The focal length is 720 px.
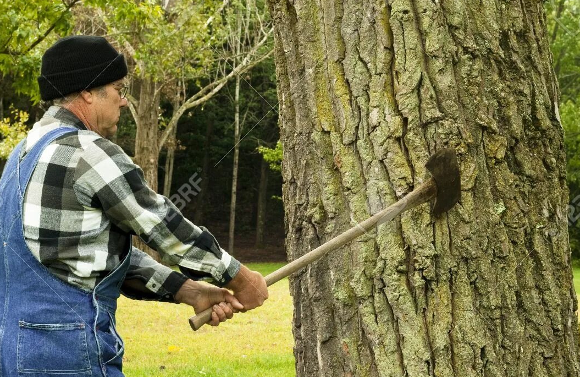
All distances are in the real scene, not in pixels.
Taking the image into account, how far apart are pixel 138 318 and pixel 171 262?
836 centimetres

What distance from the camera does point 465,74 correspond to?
268 centimetres

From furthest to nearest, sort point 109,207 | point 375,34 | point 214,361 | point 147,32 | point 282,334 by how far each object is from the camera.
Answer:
point 147,32
point 282,334
point 214,361
point 375,34
point 109,207

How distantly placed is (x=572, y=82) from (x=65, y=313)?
29399mm

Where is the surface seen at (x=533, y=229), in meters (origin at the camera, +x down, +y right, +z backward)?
(0.16, 0.93, -2.75)

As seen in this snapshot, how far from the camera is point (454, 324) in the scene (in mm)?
2615

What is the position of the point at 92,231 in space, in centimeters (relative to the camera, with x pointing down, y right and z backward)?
(14, -63, -225)

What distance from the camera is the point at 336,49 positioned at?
2769mm

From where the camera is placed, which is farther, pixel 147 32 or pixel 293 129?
pixel 147 32

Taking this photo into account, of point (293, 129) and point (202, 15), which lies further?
point (202, 15)

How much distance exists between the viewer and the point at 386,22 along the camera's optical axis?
2.66 metres

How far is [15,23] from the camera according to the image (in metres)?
7.27

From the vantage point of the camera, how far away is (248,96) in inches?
1206

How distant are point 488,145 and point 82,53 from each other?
151 centimetres

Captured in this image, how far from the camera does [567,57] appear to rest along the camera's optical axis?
2768 cm

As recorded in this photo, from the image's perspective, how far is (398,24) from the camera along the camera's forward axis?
265 cm

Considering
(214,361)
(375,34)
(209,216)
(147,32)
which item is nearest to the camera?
(375,34)

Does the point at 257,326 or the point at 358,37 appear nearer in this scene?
the point at 358,37

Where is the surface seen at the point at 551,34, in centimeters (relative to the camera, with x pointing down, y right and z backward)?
(-570, 972, -2674)

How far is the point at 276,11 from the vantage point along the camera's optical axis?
295 centimetres

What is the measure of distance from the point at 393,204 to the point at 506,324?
0.61 metres

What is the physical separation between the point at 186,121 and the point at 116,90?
31.3 metres

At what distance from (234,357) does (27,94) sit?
152 inches
